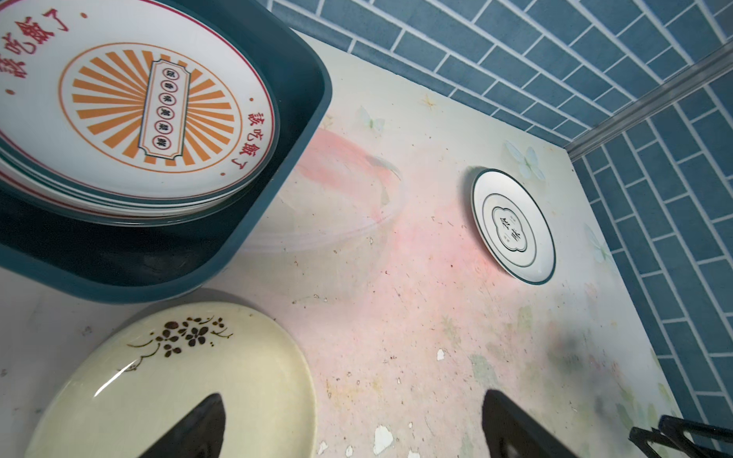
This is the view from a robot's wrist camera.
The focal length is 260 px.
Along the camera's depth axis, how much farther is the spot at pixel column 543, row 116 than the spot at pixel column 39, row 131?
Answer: It's 48.4cm deeper.
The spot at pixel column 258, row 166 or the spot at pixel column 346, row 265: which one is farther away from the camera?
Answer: My answer is the spot at pixel column 346, row 265.
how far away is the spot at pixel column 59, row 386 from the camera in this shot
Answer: It's about 13.8cm away.
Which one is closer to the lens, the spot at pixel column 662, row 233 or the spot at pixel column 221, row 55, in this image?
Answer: That's the spot at pixel column 221, row 55.
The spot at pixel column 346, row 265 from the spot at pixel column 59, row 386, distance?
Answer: I'd say 21.0cm.
